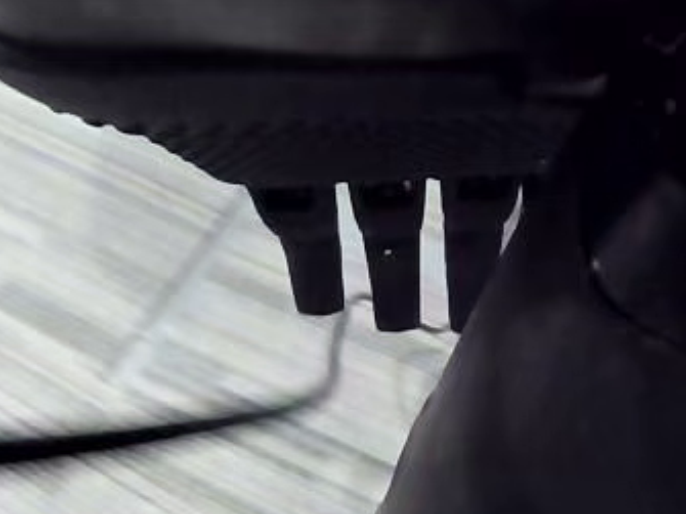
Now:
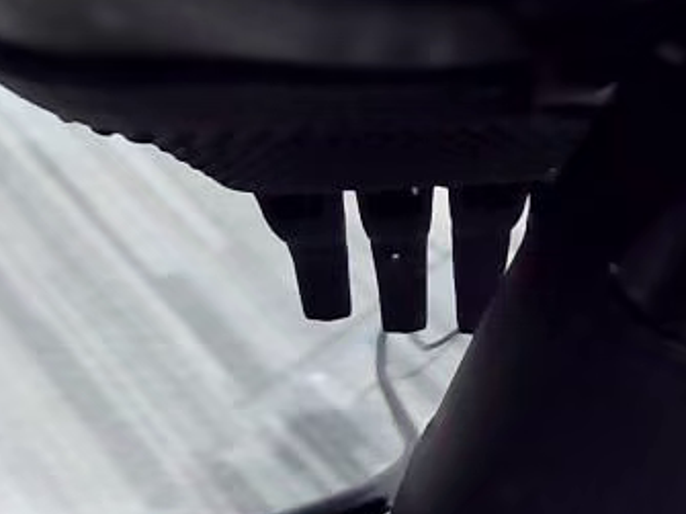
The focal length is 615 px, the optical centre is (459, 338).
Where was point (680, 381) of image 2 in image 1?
on the gripper
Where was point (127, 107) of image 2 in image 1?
on the gripper
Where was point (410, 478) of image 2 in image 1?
on the gripper
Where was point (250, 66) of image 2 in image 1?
on the gripper
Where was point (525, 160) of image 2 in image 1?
on the gripper
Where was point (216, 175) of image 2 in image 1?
on the gripper
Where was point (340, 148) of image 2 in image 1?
on the gripper
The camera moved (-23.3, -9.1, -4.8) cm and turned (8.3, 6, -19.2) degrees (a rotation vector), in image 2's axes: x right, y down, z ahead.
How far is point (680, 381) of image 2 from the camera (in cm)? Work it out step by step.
Match in image 1: it moves with the camera, so can't triangulate
Estimated depth: about 5.8 cm
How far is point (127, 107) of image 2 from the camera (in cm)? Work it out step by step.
Match in image 1: it moves with the camera, so can't triangulate
Estimated depth: about 6.4 cm
